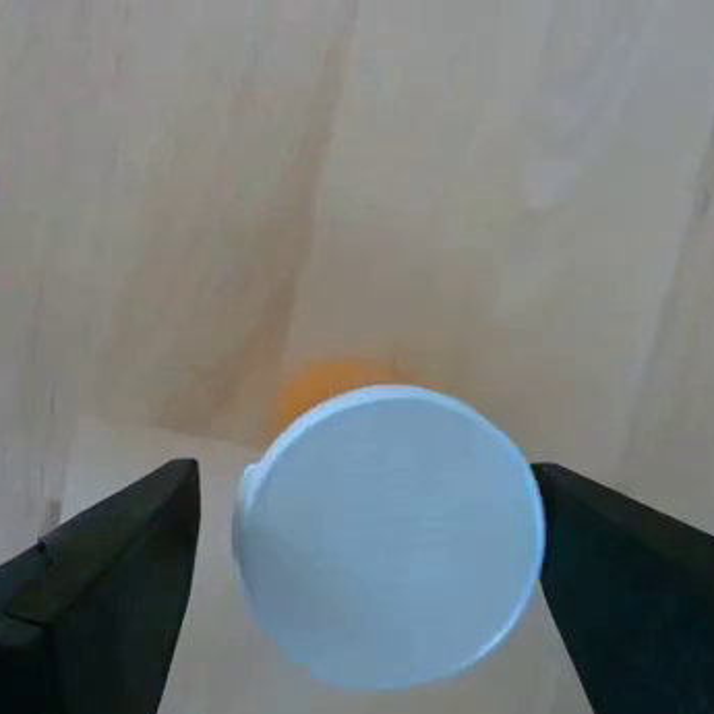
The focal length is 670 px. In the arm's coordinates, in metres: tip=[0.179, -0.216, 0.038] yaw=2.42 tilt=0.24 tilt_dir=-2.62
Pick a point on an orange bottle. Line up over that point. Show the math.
Orange bottle: pixel (385, 526)
Spot straight below the gripper: (377, 494)
Gap right in the picture ≈ -0.001 m
Gap up in the picture ≈ -0.002 m
Picture right, in the arm's axes = (cos(yaw), sin(yaw)) = (cos(2.42), sin(2.42)) = (-0.751, 0.661)
Picture up, in the arm's axes = (-sin(yaw), cos(yaw)) = (-0.661, -0.751)
Move = gap right · picture right + gap up · picture up = -0.001 · (-0.751, 0.661) + (-0.002) · (-0.661, -0.751) = (0.002, 0.001) m
Target = tip + move = (0.179, -0.216) + (0.002, 0.001) = (0.181, -0.215) m
Distance to move = √(0.002² + 0.001²) = 0.002 m
Already lined up (within 0.02 m)? 0.002 < 0.02, so yes
